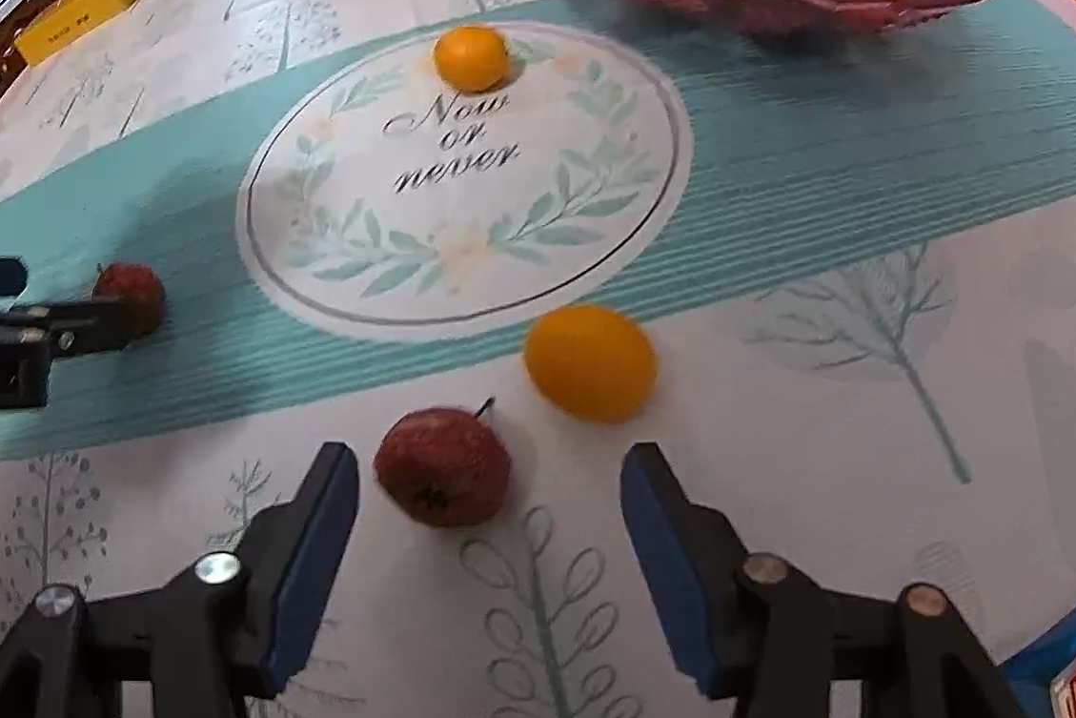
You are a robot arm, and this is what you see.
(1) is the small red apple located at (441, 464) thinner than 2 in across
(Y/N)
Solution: Y
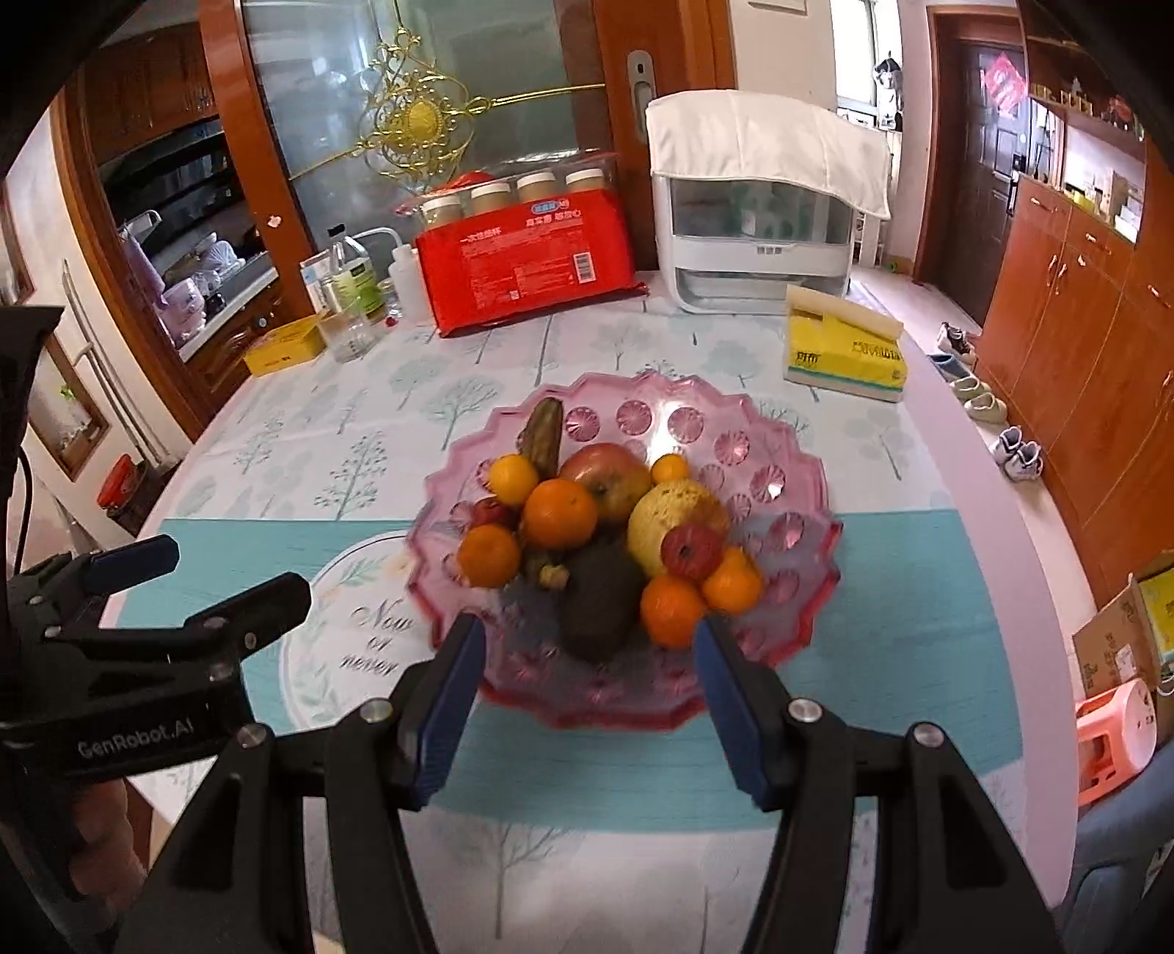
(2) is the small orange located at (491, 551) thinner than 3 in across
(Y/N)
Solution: Y
